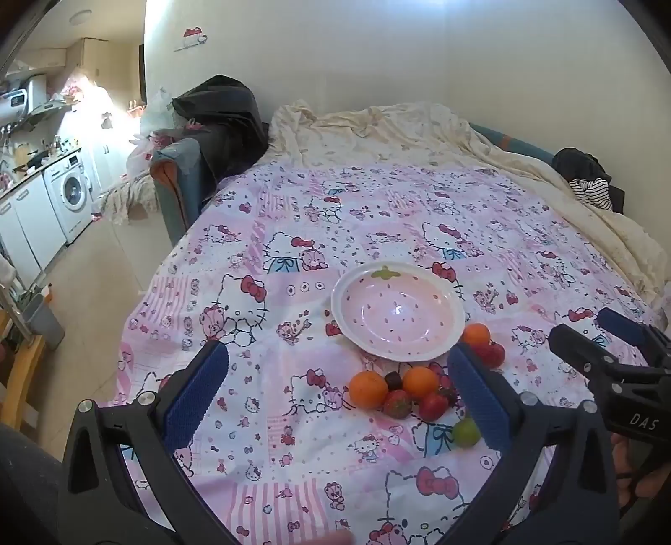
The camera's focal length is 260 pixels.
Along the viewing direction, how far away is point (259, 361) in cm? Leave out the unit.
28.1
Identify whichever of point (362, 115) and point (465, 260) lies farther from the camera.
point (362, 115)
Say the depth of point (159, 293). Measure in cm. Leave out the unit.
34.2
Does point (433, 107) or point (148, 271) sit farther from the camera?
point (433, 107)
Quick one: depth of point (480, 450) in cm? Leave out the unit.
19.2
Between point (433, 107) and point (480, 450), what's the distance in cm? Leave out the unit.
176.4
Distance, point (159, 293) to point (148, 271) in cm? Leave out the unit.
62.0
